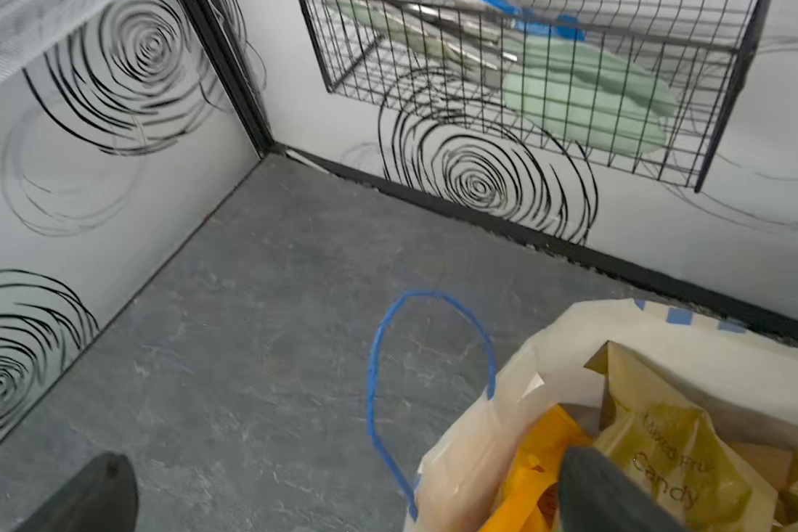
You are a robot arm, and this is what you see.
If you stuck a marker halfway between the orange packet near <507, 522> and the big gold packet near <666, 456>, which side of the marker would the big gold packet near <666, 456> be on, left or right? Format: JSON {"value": "right"}
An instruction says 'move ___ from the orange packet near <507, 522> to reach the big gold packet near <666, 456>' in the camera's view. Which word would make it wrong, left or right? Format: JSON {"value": "left"}
